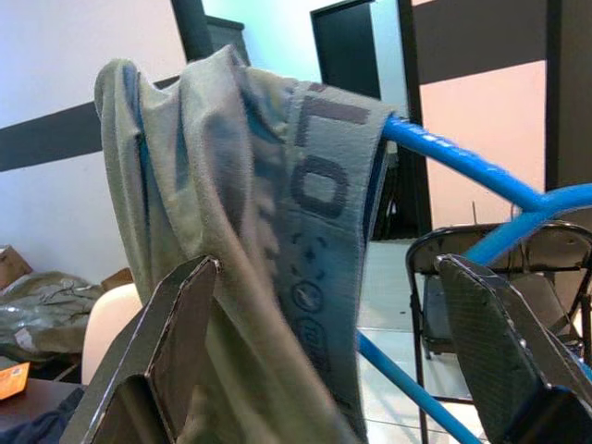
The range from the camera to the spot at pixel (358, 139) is 4.6 inches.
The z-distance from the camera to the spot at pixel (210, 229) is 4.1 inches.
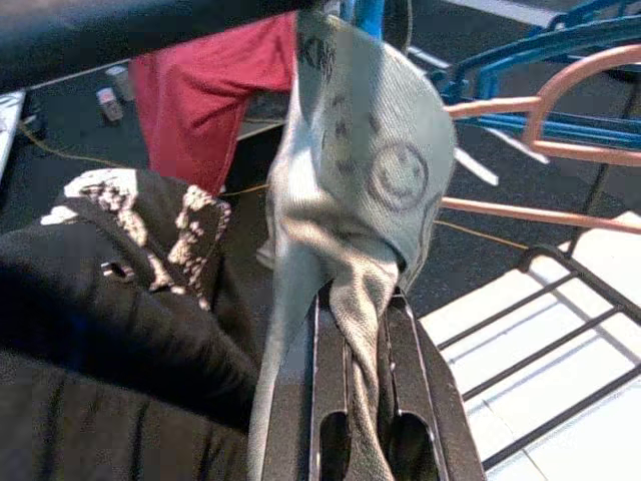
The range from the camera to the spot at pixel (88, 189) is 11.0 inches.
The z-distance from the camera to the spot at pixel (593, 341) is 35.1 inches.
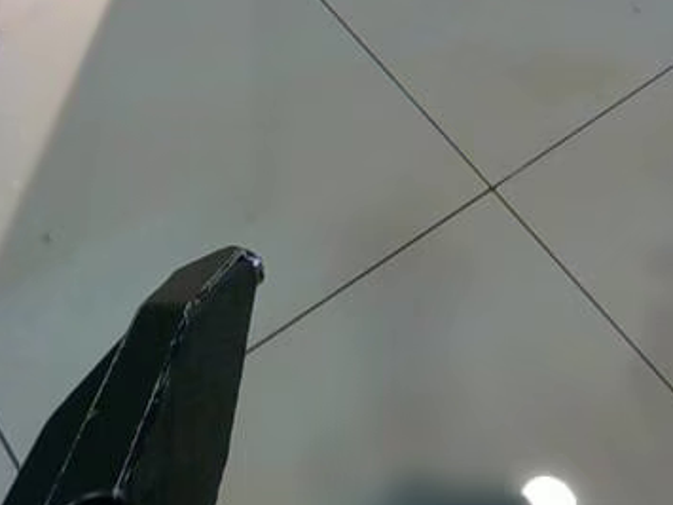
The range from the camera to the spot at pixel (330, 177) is 34.1 inches.
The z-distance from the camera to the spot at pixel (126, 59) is 35.3 inches.
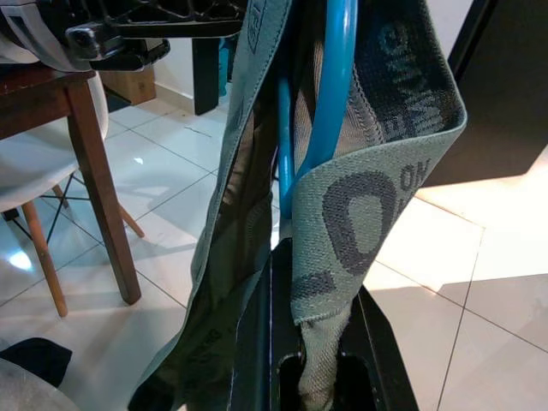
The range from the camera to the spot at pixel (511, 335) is 39.0 inches.
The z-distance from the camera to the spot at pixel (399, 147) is 2.5 inches.
